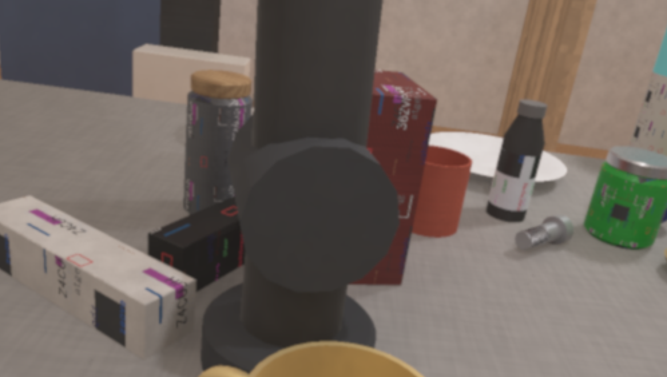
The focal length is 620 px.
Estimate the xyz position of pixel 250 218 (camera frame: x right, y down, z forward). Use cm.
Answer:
(-4.4, 1.6, 32.5)

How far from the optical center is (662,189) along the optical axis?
2.134 ft

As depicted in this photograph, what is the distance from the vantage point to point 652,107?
885 millimetres

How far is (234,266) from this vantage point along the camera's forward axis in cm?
52.7

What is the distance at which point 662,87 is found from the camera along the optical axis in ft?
2.856

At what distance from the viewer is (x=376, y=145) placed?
1.597ft

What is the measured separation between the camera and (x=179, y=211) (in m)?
0.624

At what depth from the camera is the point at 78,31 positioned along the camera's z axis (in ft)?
7.860

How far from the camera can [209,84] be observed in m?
0.559

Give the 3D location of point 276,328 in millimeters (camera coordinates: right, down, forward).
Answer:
(-35, 85, 377)

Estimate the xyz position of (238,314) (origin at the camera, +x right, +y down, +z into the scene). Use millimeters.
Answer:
(-63, 83, 407)

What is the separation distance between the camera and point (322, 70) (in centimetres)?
31.9
